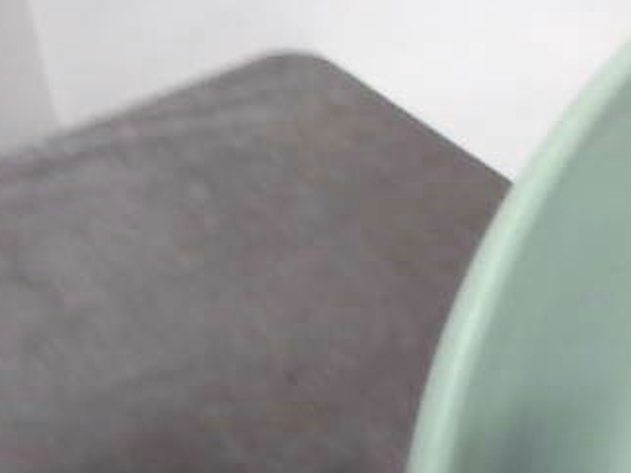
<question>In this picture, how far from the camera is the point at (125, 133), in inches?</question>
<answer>31.7 inches.</answer>
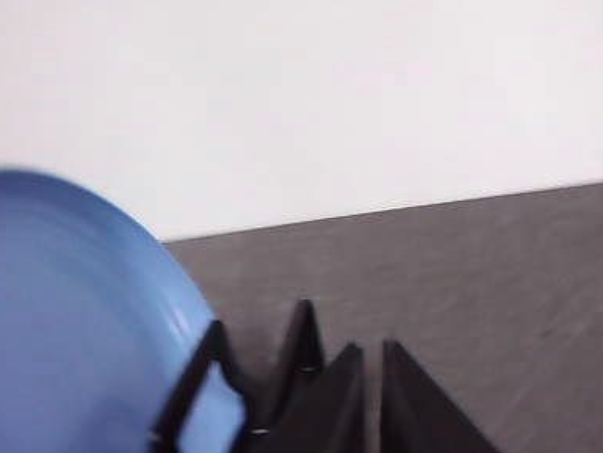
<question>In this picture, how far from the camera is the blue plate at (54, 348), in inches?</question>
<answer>14.9 inches.</answer>
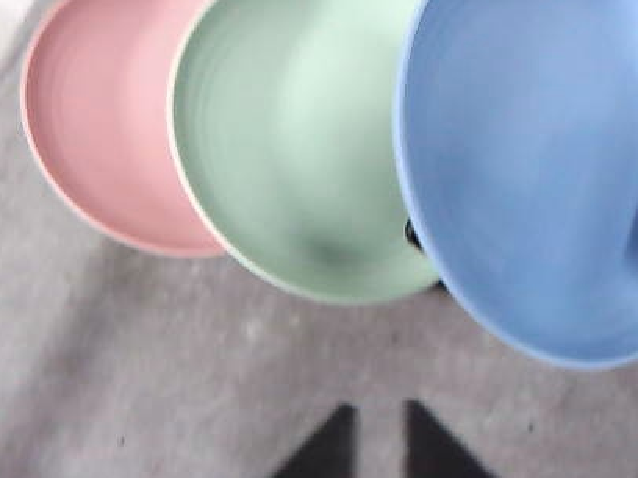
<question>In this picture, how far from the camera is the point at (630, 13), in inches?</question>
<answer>13.3 inches.</answer>
